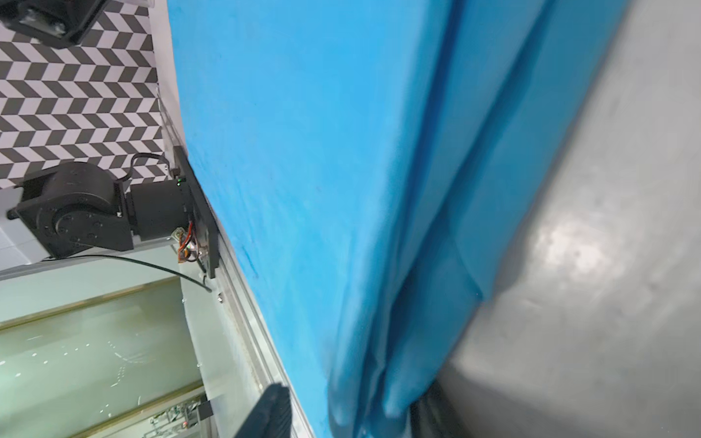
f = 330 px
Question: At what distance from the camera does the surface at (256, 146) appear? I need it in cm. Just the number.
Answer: 12.0

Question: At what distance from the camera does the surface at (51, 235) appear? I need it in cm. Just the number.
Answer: 28.6

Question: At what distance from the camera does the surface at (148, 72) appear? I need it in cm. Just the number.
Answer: 56.3

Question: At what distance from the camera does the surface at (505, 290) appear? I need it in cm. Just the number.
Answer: 6.8

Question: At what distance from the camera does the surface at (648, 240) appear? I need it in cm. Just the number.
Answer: 4.9

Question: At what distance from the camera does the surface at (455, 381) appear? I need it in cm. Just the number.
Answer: 8.5

